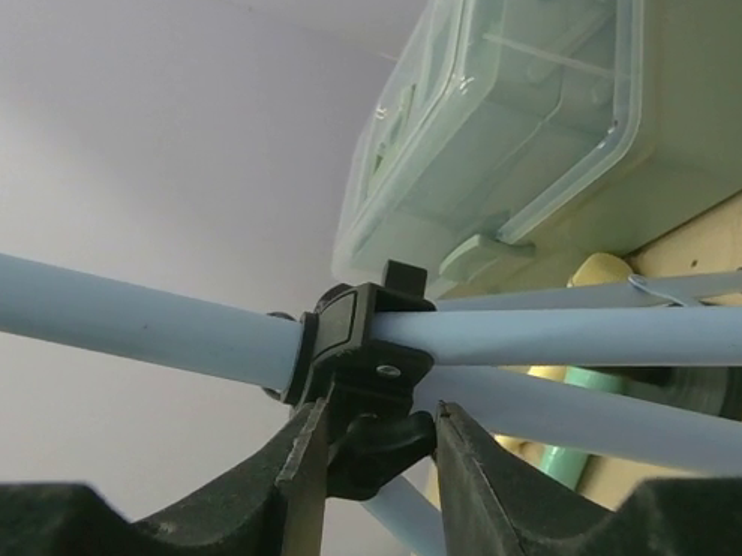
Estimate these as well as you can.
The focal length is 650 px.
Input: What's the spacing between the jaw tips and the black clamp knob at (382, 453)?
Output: 0.012 m
